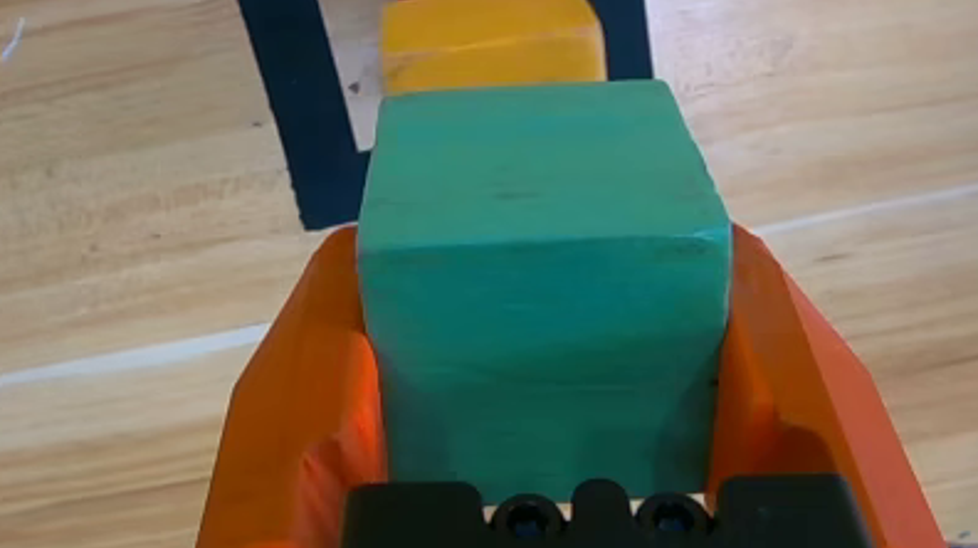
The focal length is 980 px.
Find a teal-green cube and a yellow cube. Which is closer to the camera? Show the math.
Teal-green cube: at (544, 225), depth ≈ 11.8 cm
Yellow cube: at (522, 33), depth ≈ 17.6 cm
Comparison: 11.8 < 17.6
Closer: teal-green cube
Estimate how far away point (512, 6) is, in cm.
19.3
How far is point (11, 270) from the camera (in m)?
0.27
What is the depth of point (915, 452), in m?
0.32
